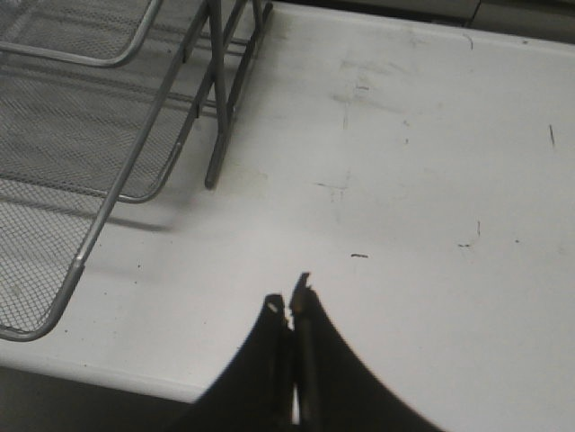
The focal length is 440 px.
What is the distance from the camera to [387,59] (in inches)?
20.80

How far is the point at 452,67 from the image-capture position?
20.61 inches

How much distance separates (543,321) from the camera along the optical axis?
14.32 inches

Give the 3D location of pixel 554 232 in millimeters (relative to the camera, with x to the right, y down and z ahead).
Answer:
(248, 25, 410)

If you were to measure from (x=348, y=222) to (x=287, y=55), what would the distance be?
0.767 feet

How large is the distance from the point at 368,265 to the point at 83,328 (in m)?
0.24

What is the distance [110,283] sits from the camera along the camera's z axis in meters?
0.37

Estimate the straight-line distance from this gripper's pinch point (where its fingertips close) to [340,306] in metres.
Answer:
0.26

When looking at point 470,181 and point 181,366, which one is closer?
point 181,366

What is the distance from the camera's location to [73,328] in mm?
347

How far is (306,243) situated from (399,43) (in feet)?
0.98

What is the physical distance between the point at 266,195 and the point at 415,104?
204mm

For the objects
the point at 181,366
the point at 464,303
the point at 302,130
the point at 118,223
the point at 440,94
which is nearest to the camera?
the point at 181,366

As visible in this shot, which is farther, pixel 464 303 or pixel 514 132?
pixel 514 132

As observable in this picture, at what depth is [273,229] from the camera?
1.319ft

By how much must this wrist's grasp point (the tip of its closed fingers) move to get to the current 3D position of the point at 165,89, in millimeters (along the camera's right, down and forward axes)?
(-87, -114, 197)

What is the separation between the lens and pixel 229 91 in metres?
0.47

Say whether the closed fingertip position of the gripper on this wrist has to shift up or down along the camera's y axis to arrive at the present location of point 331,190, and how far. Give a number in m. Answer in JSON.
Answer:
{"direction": "up", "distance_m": 0.047}

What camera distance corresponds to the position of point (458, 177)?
1.444 ft

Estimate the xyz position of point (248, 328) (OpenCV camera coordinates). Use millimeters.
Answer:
(-29, 97, 353)

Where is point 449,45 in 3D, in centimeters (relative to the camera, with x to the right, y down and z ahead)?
(20.1, -19.5, 54.4)

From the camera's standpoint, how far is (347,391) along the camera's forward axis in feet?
0.23

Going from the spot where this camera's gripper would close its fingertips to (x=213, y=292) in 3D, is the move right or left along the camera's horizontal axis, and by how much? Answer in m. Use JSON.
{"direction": "left", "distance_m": 0.062}

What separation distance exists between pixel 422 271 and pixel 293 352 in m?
0.32

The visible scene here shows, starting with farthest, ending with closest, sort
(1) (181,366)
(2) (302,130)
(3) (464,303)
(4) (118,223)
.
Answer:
1. (2) (302,130)
2. (4) (118,223)
3. (3) (464,303)
4. (1) (181,366)

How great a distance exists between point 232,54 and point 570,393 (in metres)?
0.45

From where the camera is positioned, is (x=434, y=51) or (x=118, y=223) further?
(x=434, y=51)
